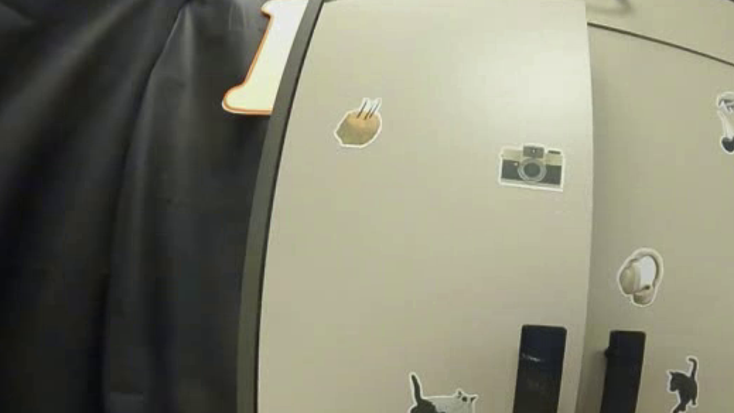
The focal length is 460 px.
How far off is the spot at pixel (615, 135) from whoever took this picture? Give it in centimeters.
It's 35.1 centimeters away.
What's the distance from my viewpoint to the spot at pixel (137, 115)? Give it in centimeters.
Estimated at 89.3 centimeters.
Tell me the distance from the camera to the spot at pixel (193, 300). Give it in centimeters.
Roughly 84.7 centimeters from the viewpoint.
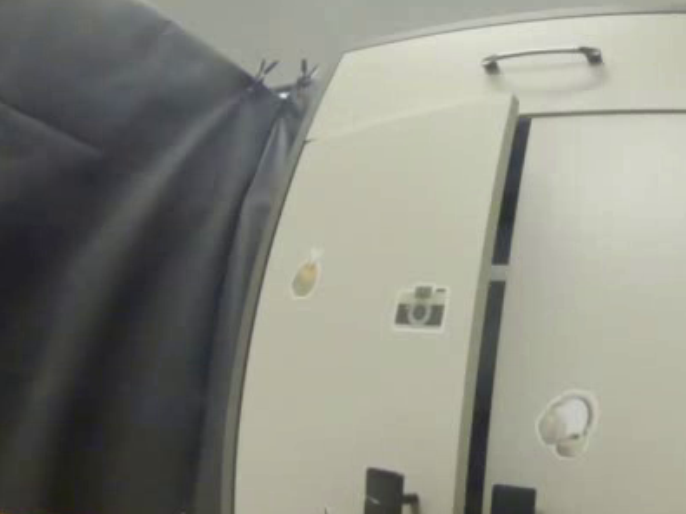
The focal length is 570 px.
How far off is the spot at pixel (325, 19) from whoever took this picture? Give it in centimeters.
It's 208.8 centimeters away.
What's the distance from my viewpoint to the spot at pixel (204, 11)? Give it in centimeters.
Estimated at 203.0 centimeters.
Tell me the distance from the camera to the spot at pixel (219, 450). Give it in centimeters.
Roughly 78.5 centimeters from the viewpoint.
